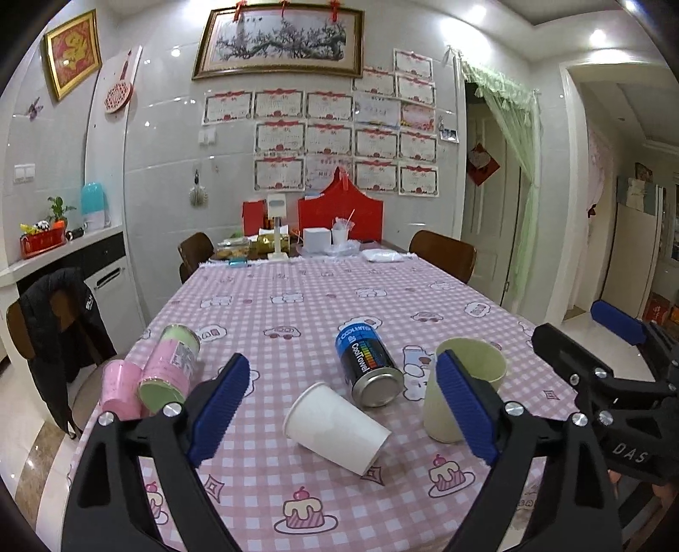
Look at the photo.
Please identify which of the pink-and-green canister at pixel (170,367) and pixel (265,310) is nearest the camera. The pink-and-green canister at pixel (170,367)
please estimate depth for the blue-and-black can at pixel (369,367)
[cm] 28.6 centimeters
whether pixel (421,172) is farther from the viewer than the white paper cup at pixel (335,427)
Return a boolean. True
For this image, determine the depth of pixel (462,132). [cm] 141.0 centimeters
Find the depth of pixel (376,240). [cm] 131.5 centimeters
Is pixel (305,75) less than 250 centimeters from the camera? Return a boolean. True
